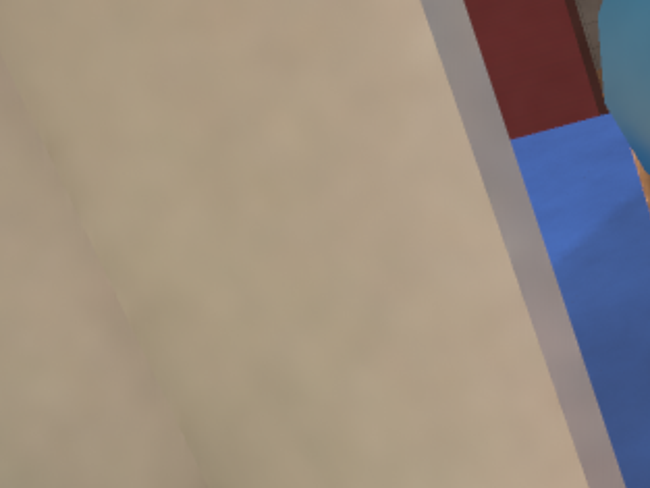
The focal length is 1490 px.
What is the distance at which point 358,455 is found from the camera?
552mm

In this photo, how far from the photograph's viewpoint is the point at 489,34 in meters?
1.736

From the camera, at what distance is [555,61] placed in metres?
1.734

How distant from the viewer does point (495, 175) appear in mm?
438

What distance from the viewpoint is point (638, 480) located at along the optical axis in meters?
0.578

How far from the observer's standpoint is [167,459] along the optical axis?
0.628m

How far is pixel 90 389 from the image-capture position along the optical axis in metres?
0.603

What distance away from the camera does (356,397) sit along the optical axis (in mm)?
534

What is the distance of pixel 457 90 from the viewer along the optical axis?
427mm
